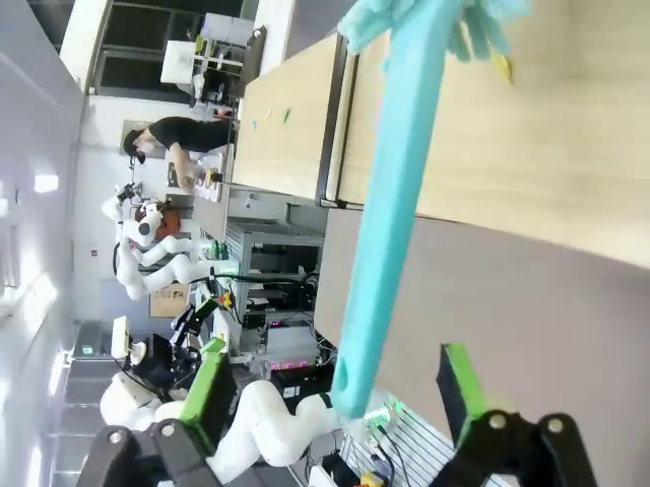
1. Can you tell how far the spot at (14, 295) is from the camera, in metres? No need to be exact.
roughly 2.47 m
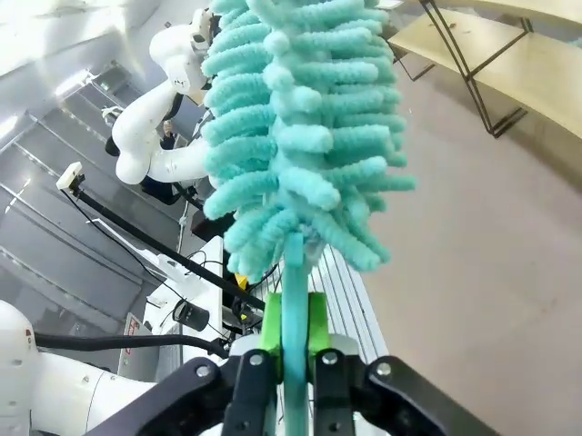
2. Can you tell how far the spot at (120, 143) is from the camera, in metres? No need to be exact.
roughly 0.88 m
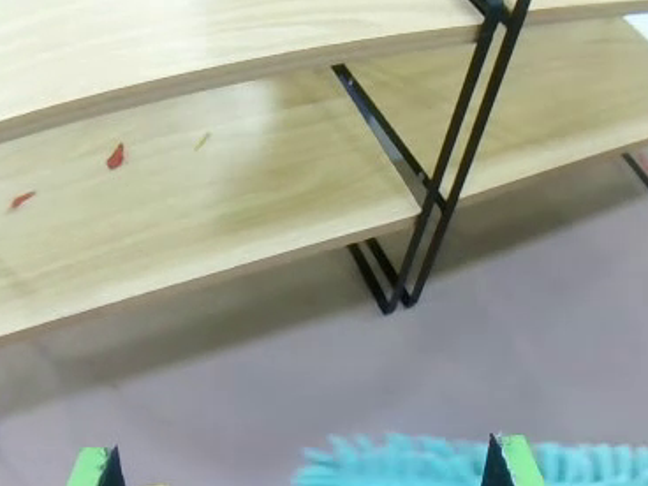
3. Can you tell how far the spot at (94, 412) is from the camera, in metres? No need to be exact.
roughly 0.53 m
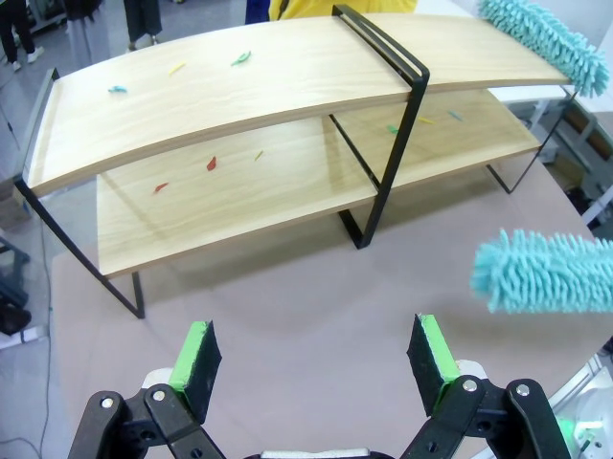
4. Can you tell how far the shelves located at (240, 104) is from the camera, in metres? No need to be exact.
roughly 0.30 m
